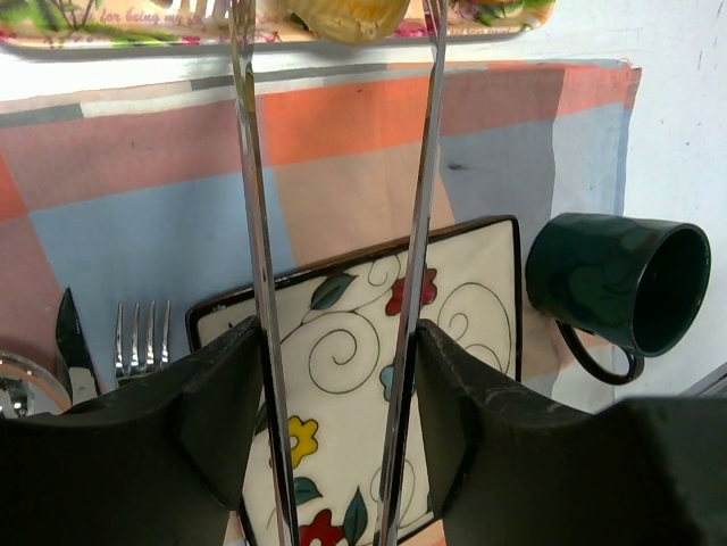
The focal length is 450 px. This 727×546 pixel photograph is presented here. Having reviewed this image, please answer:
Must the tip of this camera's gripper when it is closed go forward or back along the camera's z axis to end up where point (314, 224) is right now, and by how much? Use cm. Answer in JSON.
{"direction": "forward", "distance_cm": 8.6}

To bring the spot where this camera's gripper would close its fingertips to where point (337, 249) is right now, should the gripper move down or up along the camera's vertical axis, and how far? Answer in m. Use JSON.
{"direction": "up", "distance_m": 0.032}

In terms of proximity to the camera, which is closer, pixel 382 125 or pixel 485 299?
pixel 382 125

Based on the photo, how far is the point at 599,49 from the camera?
31.3cm

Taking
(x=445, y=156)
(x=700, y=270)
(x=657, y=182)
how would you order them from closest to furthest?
(x=445, y=156) → (x=700, y=270) → (x=657, y=182)

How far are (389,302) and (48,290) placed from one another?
0.17 metres

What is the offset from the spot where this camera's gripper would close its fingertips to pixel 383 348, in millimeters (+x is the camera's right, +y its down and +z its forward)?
(23, 27, 124)

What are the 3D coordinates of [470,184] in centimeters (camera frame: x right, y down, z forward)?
(7.4, -5.9, 28.3)

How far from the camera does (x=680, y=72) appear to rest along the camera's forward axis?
0.37m

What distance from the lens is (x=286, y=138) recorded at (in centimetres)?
21.8

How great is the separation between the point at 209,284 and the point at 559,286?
0.23m

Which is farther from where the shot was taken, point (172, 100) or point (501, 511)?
point (172, 100)

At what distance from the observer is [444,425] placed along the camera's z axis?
9.1cm

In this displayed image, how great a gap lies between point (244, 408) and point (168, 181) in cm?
12.3

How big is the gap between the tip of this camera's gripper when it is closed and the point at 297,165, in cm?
10.6

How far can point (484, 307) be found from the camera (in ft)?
0.99

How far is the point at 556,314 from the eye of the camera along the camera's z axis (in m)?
0.33

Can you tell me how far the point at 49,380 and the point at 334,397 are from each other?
0.14 metres

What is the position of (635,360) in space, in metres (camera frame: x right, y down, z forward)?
(0.197, 0.058, 0.309)

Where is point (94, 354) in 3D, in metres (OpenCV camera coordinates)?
(-0.117, 0.035, 0.199)

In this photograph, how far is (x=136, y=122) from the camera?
183 millimetres

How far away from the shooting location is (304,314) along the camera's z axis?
23.6cm

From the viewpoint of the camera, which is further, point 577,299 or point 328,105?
point 577,299

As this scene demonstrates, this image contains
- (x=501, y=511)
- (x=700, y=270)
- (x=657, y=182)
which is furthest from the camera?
(x=657, y=182)

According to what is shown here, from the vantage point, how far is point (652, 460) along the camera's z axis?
0.03 metres

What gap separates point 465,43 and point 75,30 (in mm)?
196

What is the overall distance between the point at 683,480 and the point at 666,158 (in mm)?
453
